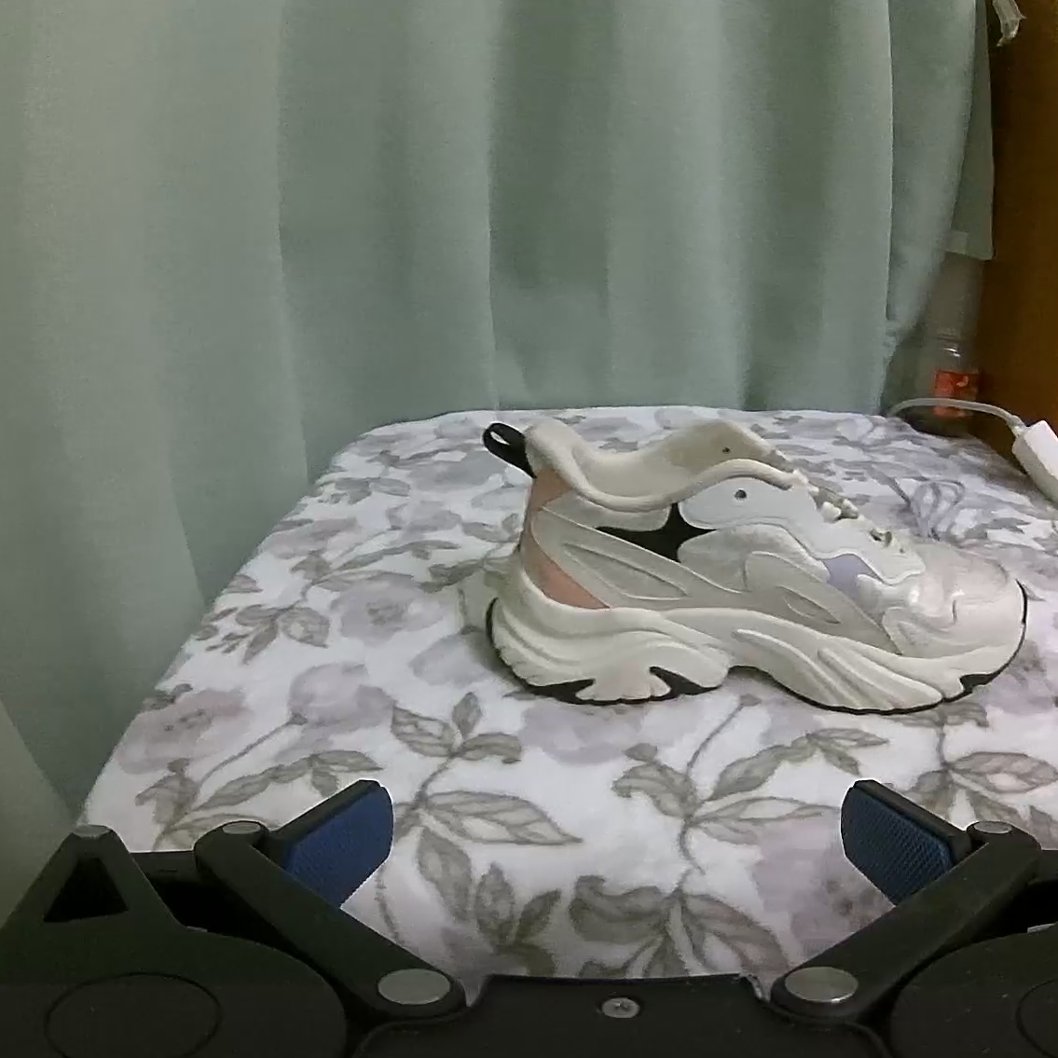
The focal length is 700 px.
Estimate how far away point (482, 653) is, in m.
0.341
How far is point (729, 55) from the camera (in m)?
0.491
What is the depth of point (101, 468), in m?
0.317
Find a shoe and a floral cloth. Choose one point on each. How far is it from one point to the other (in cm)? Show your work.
Shoe: at (687, 558), depth ~ 27.2 cm
Floral cloth: at (671, 836), depth ~ 24.5 cm
Offset in the image plane ~ 10.3 cm
Depth offset = 27.2 - 24.5 = 2.7 cm
Straight-line distance = sqrt(offset in the image plane**2 + depth offset**2) = sqrt(10.3**2 + 2.7**2) = 10.6 cm
